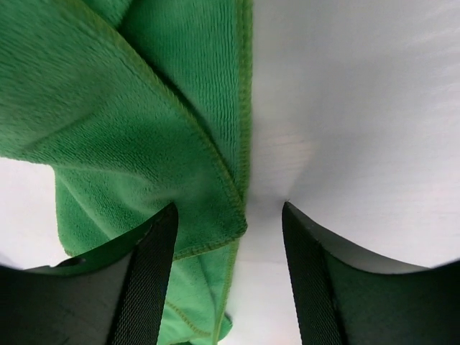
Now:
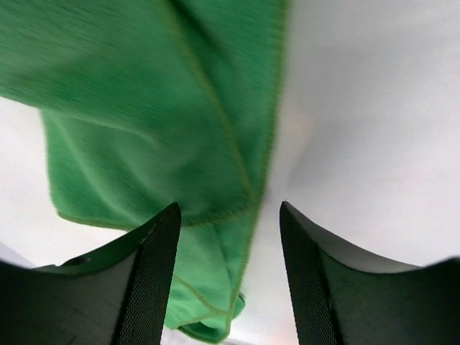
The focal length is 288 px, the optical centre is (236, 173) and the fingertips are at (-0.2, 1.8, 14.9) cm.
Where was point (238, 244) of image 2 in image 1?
[220, 269]
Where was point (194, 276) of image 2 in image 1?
[178, 298]
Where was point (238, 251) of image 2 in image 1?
[221, 276]
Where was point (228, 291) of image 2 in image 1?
[212, 313]
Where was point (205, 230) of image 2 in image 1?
[188, 260]
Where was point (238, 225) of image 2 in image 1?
[220, 253]
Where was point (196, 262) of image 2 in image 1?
[180, 285]
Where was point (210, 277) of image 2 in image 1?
[194, 300]
